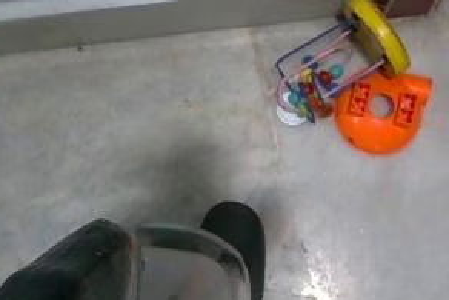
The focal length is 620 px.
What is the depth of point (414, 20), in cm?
66.0
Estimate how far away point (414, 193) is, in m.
0.651
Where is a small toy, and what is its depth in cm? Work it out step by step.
Position in the image: (380, 113)
Endpoints: (335, 111), (421, 115)
Apparent size = √((421 − 335)² + (115 − 111)²) = 86 px
Physical size ≈ 8.8 cm
Depth = focal length × physical size / apparent size = 620 × 8.8 / 86 = 63.4 cm
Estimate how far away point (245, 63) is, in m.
0.653
